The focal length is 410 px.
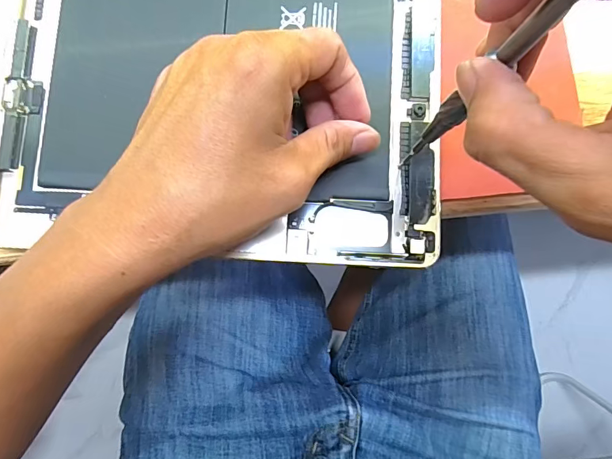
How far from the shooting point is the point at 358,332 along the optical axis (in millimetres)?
442

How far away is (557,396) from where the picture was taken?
94.5 cm

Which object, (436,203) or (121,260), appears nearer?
(121,260)

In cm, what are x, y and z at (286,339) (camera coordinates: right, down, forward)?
(-2.0, 11.1, 41.3)

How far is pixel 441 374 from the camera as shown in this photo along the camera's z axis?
1.230 ft

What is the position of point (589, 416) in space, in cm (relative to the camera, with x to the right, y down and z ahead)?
(61.5, 40.5, 91.3)

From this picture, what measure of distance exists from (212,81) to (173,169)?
3.4 centimetres

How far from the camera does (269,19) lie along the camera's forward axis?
22.5 centimetres

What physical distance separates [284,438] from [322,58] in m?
0.305

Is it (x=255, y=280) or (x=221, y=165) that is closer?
(x=221, y=165)

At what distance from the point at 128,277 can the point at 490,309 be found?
353mm

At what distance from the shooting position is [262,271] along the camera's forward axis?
0.432m

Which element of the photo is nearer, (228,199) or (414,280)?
(228,199)

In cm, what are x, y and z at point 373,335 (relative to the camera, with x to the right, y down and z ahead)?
(7.0, 10.9, 42.7)

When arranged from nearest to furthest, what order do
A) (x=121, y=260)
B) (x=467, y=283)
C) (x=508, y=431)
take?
(x=121, y=260) → (x=508, y=431) → (x=467, y=283)

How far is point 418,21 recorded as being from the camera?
22.2 cm

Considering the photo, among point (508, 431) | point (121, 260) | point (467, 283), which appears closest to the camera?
point (121, 260)

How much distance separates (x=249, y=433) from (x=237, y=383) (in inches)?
1.73

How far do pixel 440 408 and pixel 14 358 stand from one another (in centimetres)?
32.9

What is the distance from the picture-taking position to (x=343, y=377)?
1.379 feet

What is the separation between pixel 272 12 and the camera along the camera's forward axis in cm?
22.5

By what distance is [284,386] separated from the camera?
0.366m

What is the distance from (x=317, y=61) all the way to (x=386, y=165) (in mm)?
74
